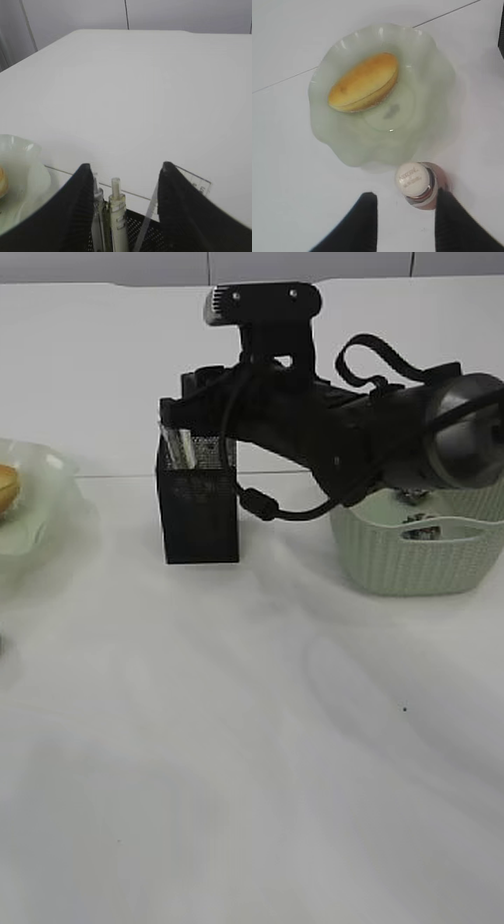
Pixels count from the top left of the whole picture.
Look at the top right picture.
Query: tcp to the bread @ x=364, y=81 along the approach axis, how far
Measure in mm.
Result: Around 325 mm
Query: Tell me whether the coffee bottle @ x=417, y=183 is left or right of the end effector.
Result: Right
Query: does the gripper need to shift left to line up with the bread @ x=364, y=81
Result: Yes
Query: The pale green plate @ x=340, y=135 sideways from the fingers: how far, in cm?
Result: Left 9.5 cm
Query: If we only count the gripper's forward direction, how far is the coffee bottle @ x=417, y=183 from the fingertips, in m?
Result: Around 0.140 m
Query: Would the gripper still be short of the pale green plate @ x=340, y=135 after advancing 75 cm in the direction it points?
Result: No
